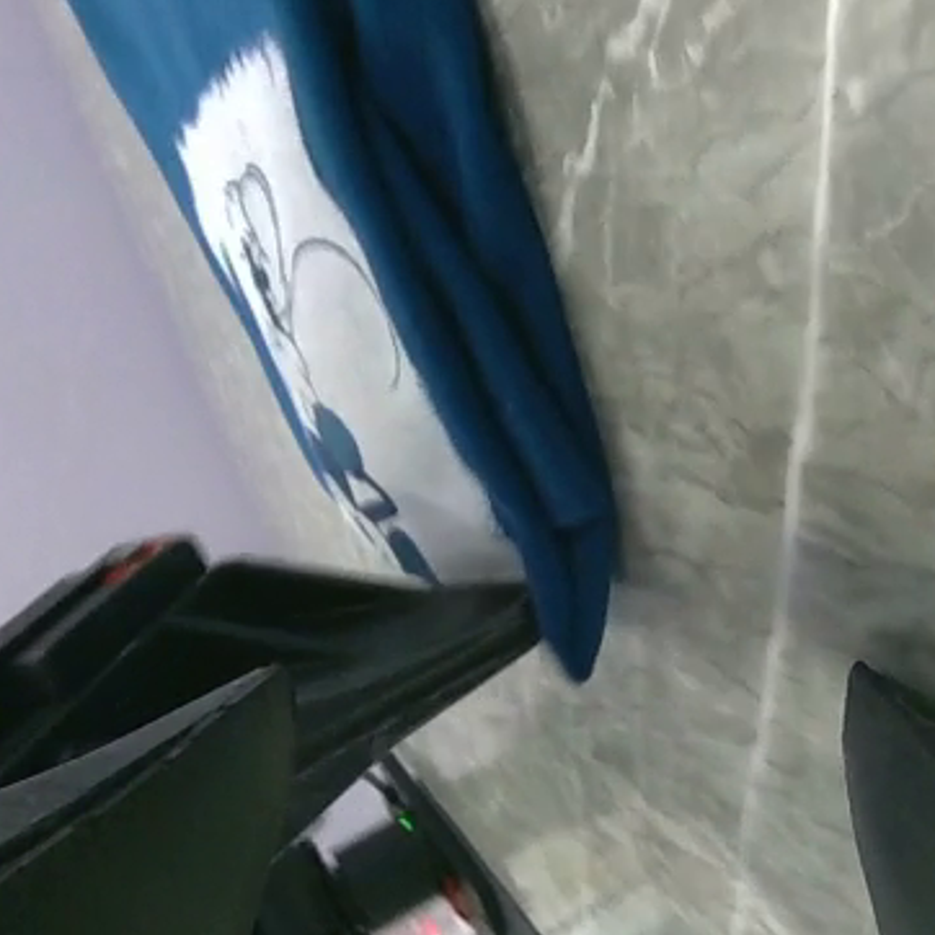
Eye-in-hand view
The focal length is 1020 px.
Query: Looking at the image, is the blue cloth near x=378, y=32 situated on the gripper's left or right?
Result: Pretty sure it's left.
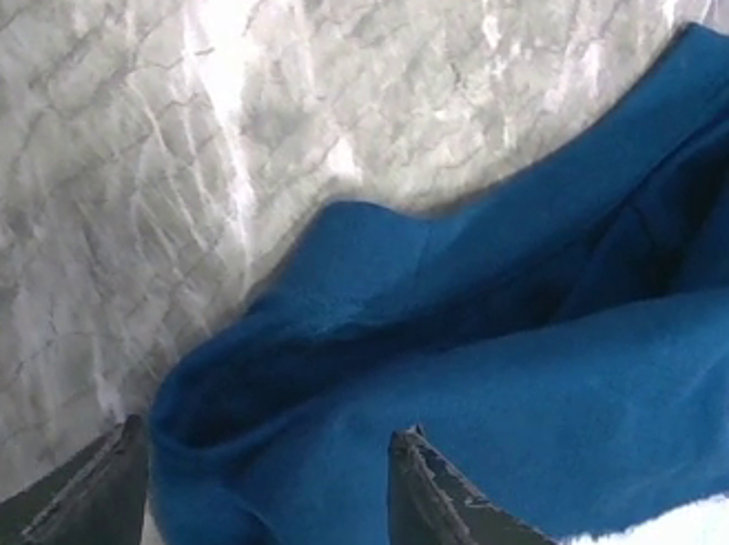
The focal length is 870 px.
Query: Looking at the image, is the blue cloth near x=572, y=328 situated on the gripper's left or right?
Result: Pretty sure it's right.
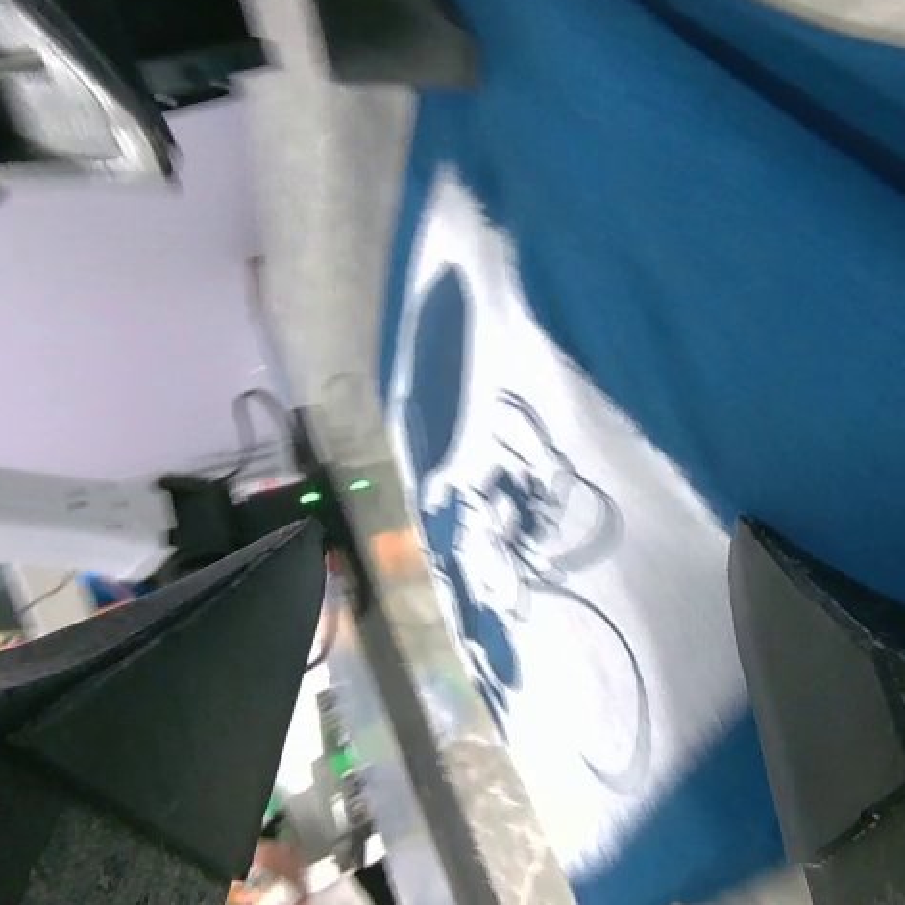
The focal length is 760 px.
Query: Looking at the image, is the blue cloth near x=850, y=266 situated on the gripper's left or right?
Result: Pretty sure it's right.
